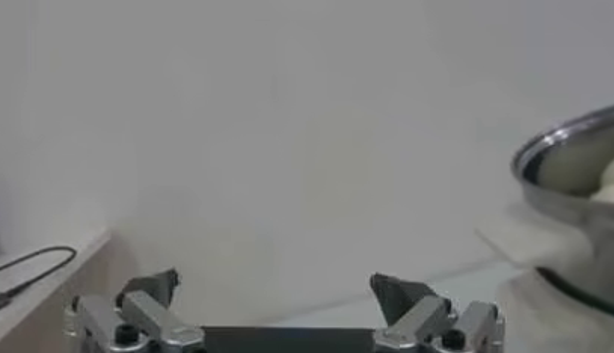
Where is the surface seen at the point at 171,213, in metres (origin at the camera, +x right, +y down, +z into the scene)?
(-0.204, 0.055, 0.729)

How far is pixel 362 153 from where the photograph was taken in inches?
27.70

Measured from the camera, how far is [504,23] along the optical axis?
67.0 centimetres

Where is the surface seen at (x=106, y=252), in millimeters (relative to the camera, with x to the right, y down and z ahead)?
(-311, 118, 744)

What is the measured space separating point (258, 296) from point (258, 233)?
0.319 ft

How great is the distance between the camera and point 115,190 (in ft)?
2.38

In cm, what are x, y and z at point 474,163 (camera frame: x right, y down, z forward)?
(22.4, -1.8, 70.1)

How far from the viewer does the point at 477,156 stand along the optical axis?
0.70 meters

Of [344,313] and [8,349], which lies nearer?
[344,313]

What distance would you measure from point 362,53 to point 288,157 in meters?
0.17

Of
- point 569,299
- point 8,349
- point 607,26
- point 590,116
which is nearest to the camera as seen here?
point 569,299

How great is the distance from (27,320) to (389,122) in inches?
25.56

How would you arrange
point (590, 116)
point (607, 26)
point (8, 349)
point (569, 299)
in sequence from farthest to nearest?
point (8, 349) → point (607, 26) → point (590, 116) → point (569, 299)

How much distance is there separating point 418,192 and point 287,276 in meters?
0.22

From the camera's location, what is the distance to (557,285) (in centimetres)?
36.3

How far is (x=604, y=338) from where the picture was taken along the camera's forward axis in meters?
0.34

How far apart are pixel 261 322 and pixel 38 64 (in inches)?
20.04

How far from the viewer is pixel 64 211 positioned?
735mm

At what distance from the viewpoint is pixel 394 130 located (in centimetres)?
69.7

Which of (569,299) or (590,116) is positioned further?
(590,116)

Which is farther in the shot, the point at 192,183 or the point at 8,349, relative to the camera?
the point at 8,349

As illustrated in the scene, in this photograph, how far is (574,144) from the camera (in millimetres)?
472

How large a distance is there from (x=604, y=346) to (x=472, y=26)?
44.8 cm
